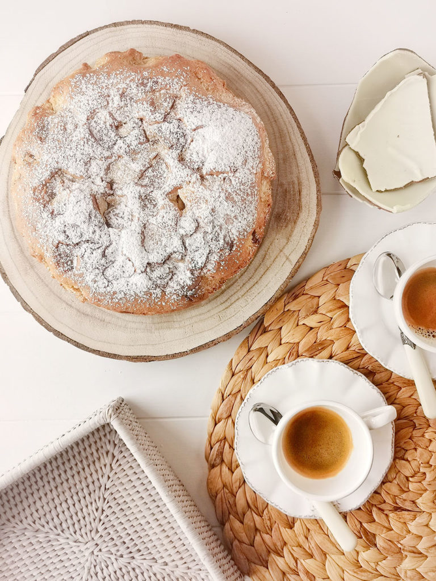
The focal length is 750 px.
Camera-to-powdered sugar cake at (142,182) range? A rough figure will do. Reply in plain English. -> The powdered sugar cake at (142,182) sits about 58 cm away.
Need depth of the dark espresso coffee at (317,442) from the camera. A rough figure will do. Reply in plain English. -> The depth is 61 cm.
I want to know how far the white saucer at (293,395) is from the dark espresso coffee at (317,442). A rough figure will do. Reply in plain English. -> Around 4 cm, point to point.
